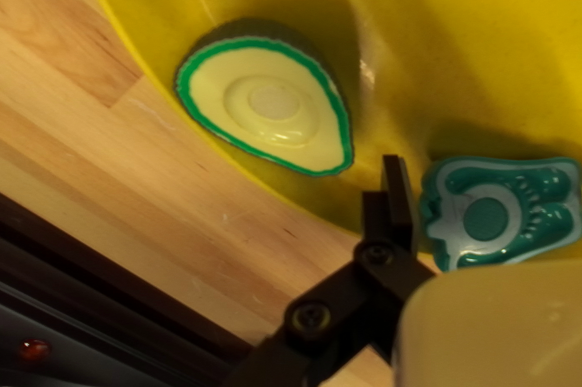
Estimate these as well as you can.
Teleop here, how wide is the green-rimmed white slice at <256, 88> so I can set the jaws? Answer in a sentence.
The span of the green-rimmed white slice at <256, 88> from edge to edge is 5.3 cm.
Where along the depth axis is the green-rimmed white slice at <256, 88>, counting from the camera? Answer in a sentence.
The distance from the camera to the green-rimmed white slice at <256, 88> is 13.0 cm.
